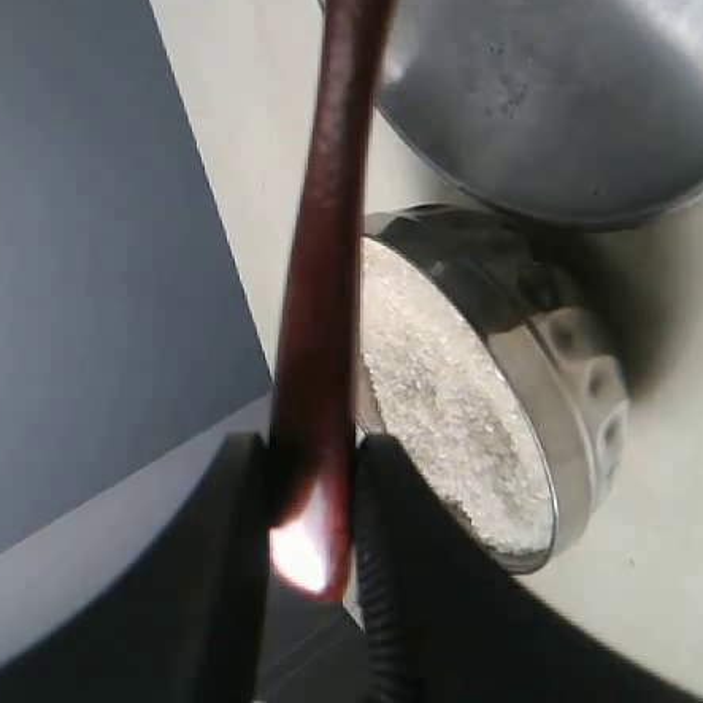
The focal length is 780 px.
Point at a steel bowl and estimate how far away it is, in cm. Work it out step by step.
Position in the image: (521, 302)
Opposite edges: (456, 207), (584, 529)
Apparent size = √((584 - 456)² + (529 - 207)²) = 347 px
Physical size ≈ 11.0 cm
Distance = focal length × physical size / apparent size = 780 × 11.0 / 347 = 24.7 cm
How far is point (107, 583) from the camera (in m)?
1.147
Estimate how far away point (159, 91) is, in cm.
85.8
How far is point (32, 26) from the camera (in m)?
0.769
